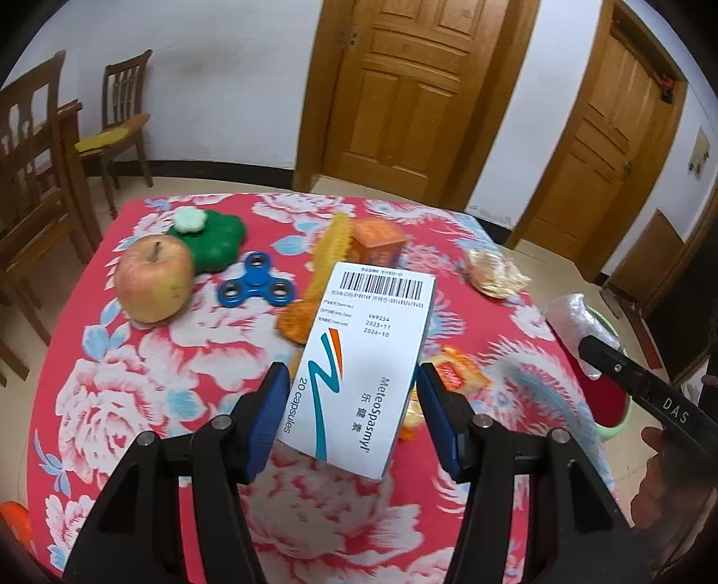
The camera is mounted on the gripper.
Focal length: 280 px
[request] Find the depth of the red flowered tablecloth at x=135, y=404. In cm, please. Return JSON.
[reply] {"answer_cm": 14.5}
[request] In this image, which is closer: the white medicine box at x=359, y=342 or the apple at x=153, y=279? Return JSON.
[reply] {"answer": "white medicine box"}
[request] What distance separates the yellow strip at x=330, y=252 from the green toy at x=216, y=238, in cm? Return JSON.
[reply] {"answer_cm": 12.2}
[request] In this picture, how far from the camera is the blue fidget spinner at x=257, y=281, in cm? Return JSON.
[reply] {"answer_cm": 23.6}
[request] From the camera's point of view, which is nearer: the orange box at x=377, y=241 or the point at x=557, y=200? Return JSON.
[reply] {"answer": "orange box at x=377, y=241"}
